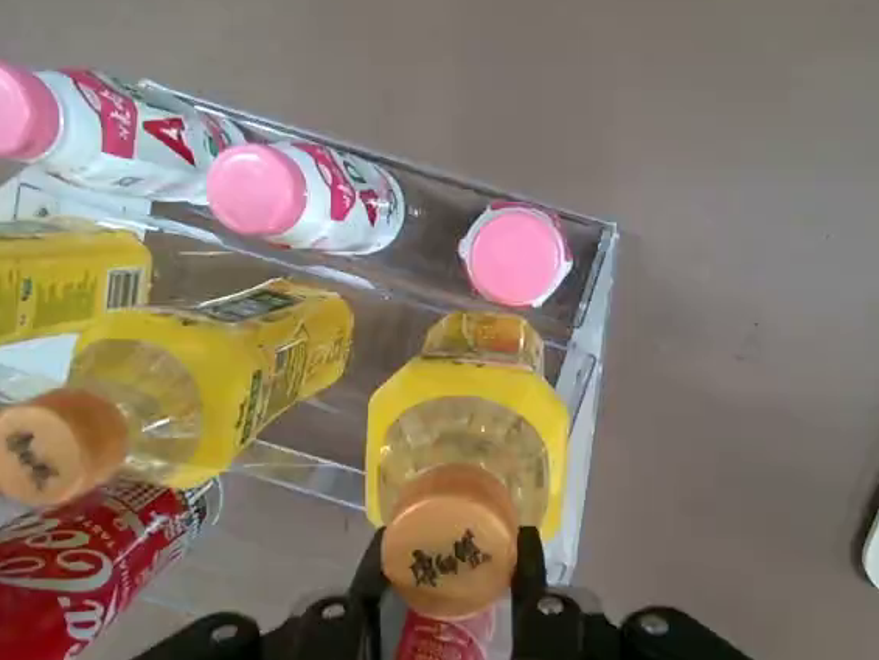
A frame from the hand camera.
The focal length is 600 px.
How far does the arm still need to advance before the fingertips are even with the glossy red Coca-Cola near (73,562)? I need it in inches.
1.8

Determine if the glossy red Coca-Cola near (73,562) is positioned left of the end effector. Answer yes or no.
yes

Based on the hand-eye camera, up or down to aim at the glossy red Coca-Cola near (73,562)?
down

